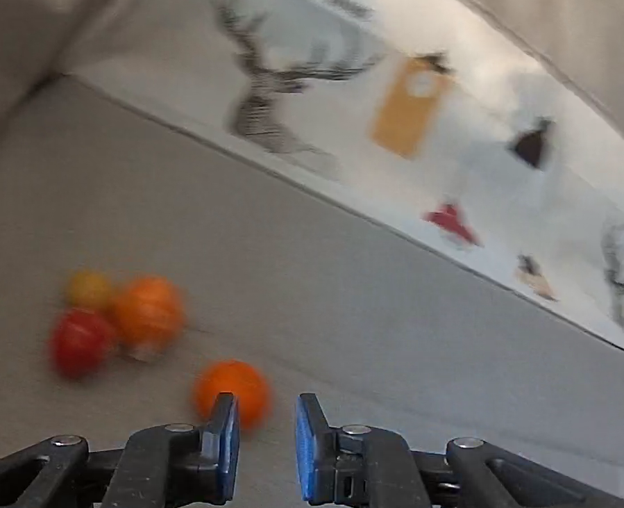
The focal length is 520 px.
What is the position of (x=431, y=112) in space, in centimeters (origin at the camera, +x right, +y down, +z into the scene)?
(13.7, -16.0, 56.6)

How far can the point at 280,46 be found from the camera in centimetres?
51.5

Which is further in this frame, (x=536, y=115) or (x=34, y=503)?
(x=536, y=115)

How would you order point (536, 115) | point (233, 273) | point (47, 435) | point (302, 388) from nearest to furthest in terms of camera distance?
point (47, 435) → point (302, 388) → point (233, 273) → point (536, 115)

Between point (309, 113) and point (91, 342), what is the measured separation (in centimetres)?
38.0

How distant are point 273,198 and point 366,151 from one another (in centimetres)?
16.9

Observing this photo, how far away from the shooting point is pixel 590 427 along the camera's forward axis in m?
0.45

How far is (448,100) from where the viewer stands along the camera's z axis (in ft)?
1.85

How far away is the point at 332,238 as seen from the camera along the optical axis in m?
0.44

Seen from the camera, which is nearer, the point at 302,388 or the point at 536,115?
the point at 302,388

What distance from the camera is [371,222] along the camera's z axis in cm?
50.4

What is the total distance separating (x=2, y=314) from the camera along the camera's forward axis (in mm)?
221

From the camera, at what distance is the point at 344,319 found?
373 mm

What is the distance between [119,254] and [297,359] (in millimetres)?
127

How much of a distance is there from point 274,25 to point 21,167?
0.32 metres

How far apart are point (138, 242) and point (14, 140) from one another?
0.11 metres

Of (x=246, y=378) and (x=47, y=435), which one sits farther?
(x=246, y=378)

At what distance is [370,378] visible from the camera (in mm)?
344

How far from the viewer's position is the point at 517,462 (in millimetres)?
87

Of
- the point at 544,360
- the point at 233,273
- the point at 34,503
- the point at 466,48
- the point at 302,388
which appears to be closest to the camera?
the point at 34,503

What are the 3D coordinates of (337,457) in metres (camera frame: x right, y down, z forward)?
(0.006, 0.044, 0.106)

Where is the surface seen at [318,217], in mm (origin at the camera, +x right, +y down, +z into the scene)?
(5, -31, 450)

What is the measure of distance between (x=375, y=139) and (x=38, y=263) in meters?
0.40
